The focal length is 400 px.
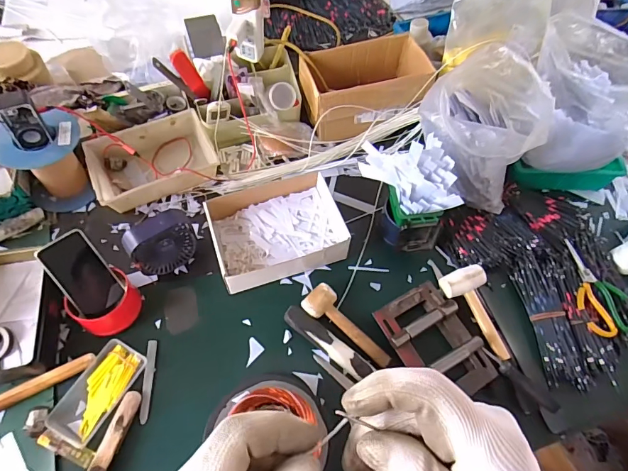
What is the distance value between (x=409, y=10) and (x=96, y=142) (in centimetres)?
96.6

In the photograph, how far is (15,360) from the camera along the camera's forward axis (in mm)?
653

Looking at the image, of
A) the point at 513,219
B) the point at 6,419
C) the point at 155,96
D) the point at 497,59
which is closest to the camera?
the point at 6,419

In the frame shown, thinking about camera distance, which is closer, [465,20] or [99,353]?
[99,353]

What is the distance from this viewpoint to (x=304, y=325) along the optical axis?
70.5 cm

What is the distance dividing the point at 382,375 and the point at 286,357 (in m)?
0.536

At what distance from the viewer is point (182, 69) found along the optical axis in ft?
2.742

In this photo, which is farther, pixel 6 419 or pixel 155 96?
pixel 155 96

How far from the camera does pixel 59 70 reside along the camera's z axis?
1.016m

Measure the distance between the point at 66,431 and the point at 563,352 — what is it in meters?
0.836

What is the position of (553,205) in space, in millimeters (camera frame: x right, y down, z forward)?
(524, -66, 874)

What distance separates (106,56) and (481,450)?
1.096 m

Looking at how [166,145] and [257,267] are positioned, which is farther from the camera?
[166,145]

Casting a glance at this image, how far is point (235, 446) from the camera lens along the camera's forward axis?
0.618 feet

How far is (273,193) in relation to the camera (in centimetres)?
83.6

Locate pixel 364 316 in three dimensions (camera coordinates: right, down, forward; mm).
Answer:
(94, 151, 748)

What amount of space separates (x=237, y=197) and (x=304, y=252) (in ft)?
0.616

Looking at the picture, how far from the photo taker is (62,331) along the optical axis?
711mm

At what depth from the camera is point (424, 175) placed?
2.256 feet

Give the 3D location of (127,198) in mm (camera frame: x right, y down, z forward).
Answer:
(-382, -75, 819)

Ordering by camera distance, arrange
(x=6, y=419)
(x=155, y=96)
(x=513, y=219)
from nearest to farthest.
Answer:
1. (x=6, y=419)
2. (x=513, y=219)
3. (x=155, y=96)

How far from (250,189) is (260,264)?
0.171 meters

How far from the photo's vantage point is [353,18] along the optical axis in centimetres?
120.0
